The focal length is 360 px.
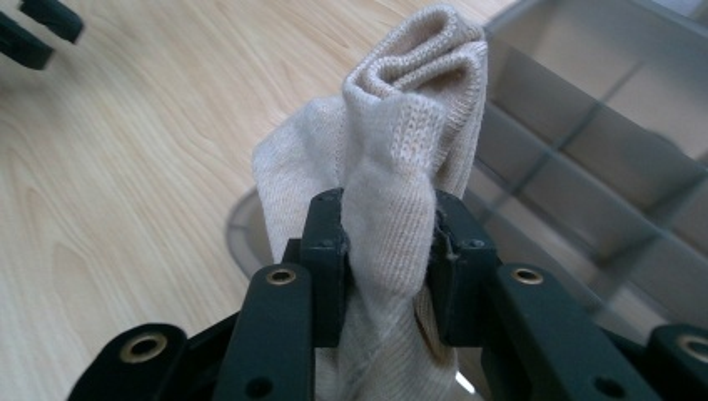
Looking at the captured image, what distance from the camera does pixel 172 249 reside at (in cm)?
25.3

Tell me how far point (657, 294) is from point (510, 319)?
9.48 inches

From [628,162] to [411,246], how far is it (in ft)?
0.867

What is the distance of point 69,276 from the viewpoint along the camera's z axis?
0.245 m

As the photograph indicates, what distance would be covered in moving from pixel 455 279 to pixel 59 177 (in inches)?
12.83

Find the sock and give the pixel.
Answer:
[391,159]

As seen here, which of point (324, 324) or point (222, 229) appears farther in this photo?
point (222, 229)

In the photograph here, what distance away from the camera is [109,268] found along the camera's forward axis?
0.248 meters

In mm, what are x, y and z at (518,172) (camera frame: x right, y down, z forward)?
(119, -19, 260)

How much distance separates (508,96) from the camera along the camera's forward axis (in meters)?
0.299

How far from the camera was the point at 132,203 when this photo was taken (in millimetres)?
270

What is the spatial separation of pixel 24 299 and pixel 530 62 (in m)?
0.388

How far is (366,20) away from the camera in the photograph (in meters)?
0.357

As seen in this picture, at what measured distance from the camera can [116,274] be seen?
0.245 m

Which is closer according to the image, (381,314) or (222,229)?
(381,314)

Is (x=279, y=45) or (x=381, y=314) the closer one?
(x=381, y=314)

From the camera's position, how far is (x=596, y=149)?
0.884 feet

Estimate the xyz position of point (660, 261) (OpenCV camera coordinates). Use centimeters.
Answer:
(18.7, 3.7, 21.9)
